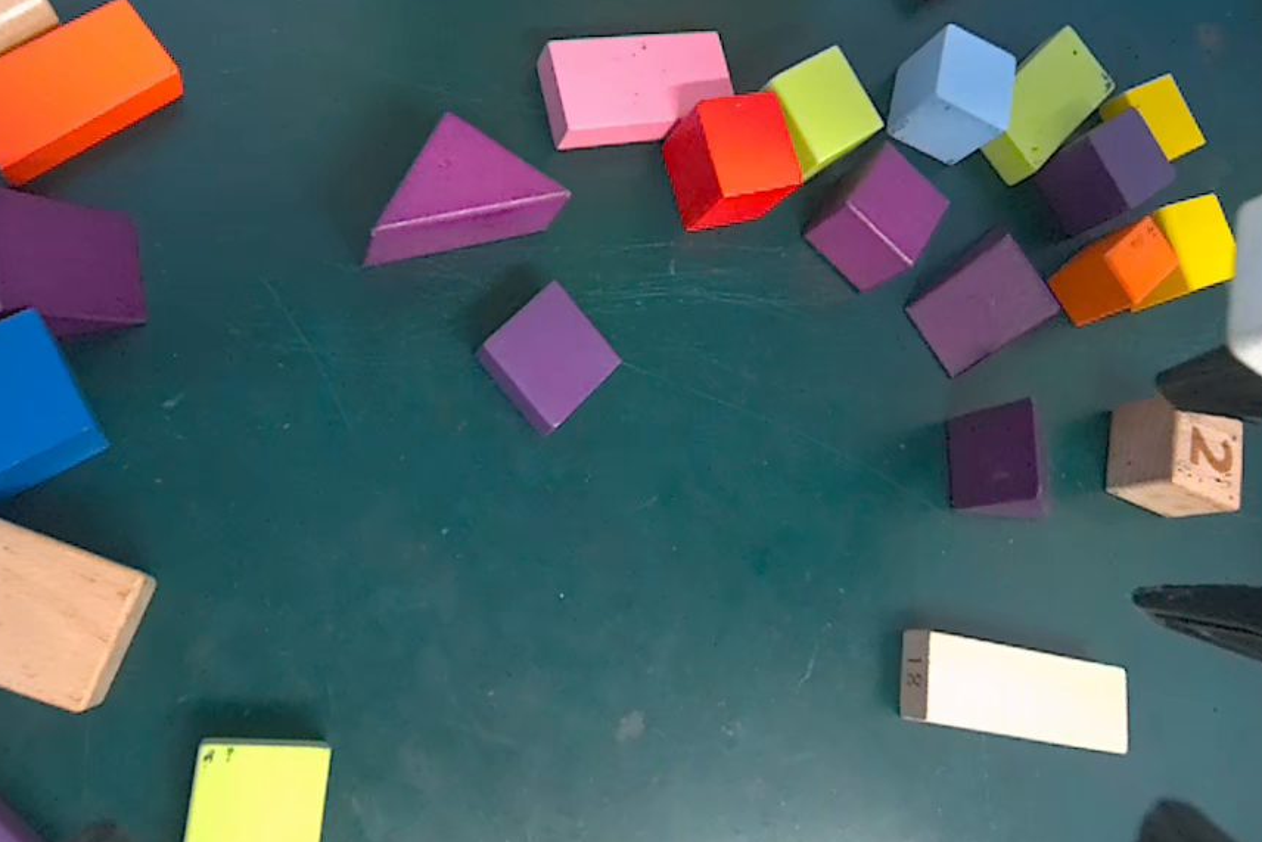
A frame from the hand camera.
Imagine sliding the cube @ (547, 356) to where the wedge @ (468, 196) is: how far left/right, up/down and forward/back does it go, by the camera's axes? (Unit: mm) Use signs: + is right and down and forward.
[-21, -41, -11]
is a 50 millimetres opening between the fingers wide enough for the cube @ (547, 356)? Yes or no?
yes
